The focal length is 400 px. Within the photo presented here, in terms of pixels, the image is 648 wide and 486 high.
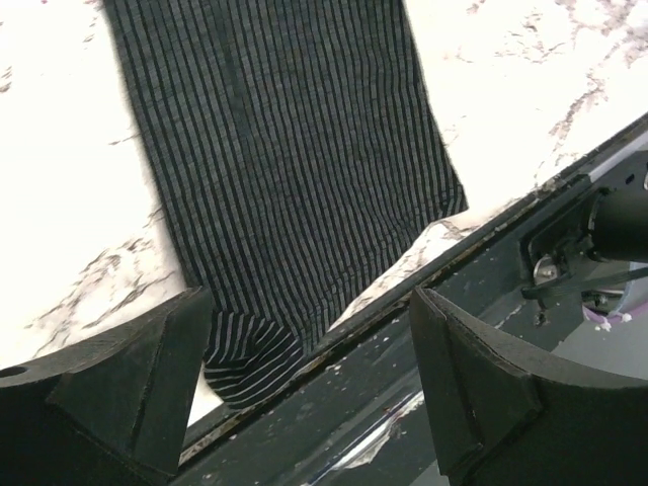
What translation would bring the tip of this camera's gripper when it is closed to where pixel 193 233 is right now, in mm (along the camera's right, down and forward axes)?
(-62, -26, 54)

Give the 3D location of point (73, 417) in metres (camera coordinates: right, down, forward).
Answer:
(-0.044, 0.029, 0.068)

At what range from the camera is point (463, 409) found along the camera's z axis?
0.309 ft

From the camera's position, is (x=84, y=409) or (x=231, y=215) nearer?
(x=84, y=409)

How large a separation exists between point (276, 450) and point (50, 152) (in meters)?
0.203

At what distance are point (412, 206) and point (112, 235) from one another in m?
0.179

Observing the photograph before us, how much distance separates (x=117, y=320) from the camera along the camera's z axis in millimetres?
194

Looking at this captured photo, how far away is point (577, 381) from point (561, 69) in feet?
1.153

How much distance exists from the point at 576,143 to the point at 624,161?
0.251ft

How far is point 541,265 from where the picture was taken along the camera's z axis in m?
0.331

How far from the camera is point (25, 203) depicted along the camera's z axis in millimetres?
172

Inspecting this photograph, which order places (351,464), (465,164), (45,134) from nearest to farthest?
(45,134)
(351,464)
(465,164)

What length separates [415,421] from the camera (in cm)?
28.9

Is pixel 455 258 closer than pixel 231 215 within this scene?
No

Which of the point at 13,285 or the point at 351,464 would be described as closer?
the point at 13,285

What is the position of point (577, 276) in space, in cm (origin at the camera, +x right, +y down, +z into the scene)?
(22.6, 2.6, 35.5)

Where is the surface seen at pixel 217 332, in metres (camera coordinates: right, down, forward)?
(-0.058, 0.045, 0.210)

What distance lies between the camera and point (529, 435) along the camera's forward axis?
0.064 meters

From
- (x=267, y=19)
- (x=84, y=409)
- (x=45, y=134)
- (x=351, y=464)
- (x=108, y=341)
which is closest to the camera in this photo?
(x=84, y=409)

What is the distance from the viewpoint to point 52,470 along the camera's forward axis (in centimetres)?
6.6

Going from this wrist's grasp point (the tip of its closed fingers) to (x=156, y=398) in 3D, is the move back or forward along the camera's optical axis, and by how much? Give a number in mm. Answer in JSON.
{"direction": "back", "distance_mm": 48}

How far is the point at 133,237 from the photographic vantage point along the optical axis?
193 mm

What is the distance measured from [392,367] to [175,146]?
0.199 meters

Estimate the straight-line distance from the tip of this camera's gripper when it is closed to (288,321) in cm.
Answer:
8.1

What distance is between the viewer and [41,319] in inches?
7.04

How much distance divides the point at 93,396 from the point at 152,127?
0.150 m

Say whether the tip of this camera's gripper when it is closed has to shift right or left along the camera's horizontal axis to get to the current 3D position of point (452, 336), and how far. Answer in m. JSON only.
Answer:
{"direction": "right", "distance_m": 0.039}
